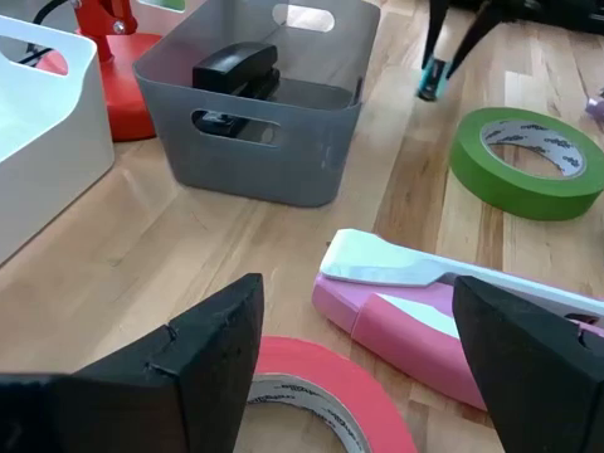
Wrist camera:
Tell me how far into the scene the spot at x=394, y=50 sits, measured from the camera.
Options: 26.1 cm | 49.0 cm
49.0 cm
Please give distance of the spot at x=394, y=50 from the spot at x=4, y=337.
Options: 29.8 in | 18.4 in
18.4 in
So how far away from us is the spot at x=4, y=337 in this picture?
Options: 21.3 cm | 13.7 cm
21.3 cm
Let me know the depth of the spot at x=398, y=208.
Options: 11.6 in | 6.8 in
11.6 in
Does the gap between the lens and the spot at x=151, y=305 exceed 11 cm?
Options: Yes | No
Yes
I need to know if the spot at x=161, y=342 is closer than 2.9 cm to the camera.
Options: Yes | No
No
